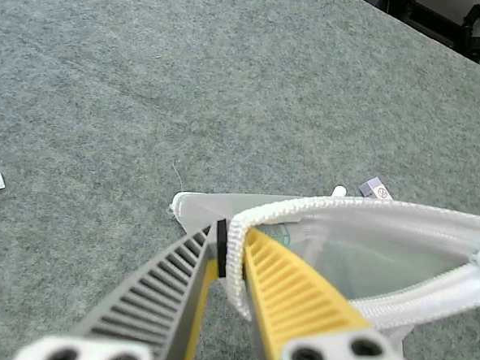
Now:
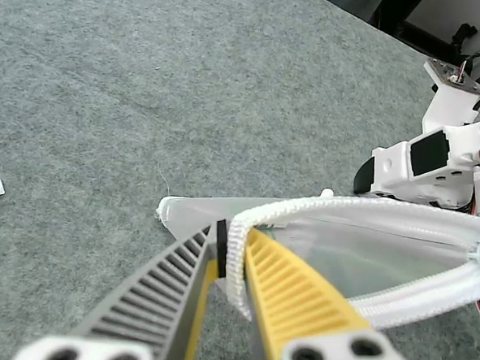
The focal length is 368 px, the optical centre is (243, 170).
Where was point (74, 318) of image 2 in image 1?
[76, 313]
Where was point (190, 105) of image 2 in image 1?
[192, 95]
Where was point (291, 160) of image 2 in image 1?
[294, 152]
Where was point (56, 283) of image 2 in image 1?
[58, 277]
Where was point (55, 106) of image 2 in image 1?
[55, 97]
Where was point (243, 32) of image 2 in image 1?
[246, 18]
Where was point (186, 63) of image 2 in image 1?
[187, 52]
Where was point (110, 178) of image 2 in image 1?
[110, 171]
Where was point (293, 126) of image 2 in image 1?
[297, 116]
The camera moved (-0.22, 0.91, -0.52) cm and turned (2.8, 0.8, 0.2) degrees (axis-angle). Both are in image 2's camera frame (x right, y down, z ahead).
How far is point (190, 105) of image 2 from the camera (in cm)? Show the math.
Match in image 1: (192, 95)
Lens distortion: small
Without the rotation = (192, 95) rotated by (-2.8, -0.8, -0.2) degrees = (187, 114)
Parallax in y = 114 - 105 = 9 px, too small to triangulate
Depth ≈ 35.6 cm
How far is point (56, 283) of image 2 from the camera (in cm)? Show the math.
Match in image 1: (58, 277)
Lens distortion: small
Without the rotation = (58, 277) rotated by (-2.8, -0.8, -0.2) degrees = (49, 298)
Parallax in y = 298 - 283 = 15 px
Pixels from centre = 298 - 170 = 128 px
Depth = (focal length × move down - pixels from centre × move ahead) / parallax = (368 × 0.91 - 128 × (-0.52)) / 15 = (334.88 - (-66.56)) / 15 = 401.44 / 15 = 26.8 cm
